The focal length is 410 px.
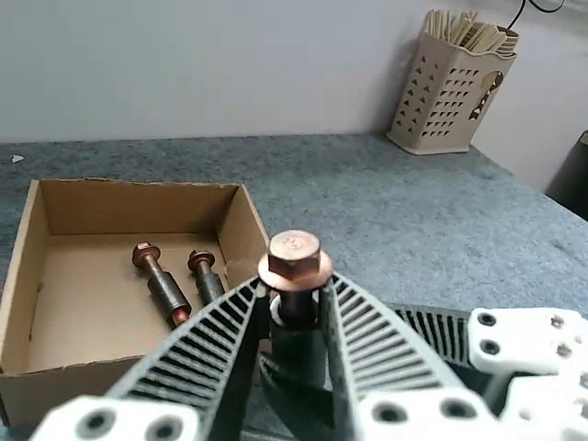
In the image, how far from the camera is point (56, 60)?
1.264 ft

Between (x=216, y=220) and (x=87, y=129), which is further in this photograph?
(x=87, y=129)

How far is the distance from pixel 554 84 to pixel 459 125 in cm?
35.7

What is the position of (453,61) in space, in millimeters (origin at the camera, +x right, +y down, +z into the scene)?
(212, -212, 553)

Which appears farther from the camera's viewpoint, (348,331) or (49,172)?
(49,172)

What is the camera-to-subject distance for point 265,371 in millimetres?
133

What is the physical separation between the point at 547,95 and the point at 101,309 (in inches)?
36.27

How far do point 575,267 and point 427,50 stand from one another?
0.338 meters

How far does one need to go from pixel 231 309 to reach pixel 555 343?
86 millimetres

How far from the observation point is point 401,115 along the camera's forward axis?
25.19 inches

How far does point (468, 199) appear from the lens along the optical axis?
1.826 feet

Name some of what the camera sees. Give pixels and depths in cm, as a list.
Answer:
- perforated beige holder (452, 77): 57.1 cm

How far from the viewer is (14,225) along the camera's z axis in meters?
0.321

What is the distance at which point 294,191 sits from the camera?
46.3 cm

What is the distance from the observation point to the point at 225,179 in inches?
17.58

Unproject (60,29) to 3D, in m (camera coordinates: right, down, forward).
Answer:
(-0.210, -0.171, 0.371)

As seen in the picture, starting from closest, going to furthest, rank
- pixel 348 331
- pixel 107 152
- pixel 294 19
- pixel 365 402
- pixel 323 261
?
pixel 365 402 < pixel 348 331 < pixel 323 261 < pixel 107 152 < pixel 294 19

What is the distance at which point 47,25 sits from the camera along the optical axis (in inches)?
14.35
